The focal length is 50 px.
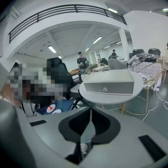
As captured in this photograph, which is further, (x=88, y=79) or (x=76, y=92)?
(x=76, y=92)

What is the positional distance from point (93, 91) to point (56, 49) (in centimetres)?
452.9

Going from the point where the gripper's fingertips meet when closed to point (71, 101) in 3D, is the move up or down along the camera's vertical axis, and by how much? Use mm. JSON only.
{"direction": "down", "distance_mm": 190}

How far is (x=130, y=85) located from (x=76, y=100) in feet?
3.516

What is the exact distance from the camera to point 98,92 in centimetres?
25.0

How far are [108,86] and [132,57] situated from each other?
1.282 meters

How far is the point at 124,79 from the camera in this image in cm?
15.1

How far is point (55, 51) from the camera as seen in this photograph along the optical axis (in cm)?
287.1

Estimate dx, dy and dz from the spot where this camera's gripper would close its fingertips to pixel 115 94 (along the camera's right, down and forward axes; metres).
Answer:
(0.130, -0.001, 0.089)

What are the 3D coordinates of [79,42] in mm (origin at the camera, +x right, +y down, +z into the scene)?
(-448, -3218, 3177)

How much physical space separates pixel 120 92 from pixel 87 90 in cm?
17.4

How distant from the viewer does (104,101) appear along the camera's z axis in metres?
0.192

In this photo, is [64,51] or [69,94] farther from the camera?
[64,51]

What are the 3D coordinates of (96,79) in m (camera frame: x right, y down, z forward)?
(0.064, -0.028, 0.259)

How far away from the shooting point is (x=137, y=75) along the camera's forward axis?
0.242m

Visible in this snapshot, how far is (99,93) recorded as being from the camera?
0.250 metres

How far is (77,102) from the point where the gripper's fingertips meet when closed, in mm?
1054

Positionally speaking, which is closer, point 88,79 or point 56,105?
point 88,79

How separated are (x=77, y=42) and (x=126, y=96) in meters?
4.510

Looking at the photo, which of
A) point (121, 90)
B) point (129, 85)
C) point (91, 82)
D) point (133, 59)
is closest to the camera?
point (129, 85)

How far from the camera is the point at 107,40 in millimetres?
3396

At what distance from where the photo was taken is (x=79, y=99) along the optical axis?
1.073 meters

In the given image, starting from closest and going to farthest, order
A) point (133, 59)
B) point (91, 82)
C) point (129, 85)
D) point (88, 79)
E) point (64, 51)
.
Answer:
point (129, 85) → point (91, 82) → point (88, 79) → point (133, 59) → point (64, 51)

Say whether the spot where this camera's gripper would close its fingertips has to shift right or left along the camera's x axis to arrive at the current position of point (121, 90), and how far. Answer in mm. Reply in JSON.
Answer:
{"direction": "right", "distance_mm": 145}

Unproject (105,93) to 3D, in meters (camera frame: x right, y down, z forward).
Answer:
(0.106, 0.051, 0.228)

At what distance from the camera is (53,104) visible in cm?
70.7

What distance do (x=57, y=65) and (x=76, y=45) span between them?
12.705ft
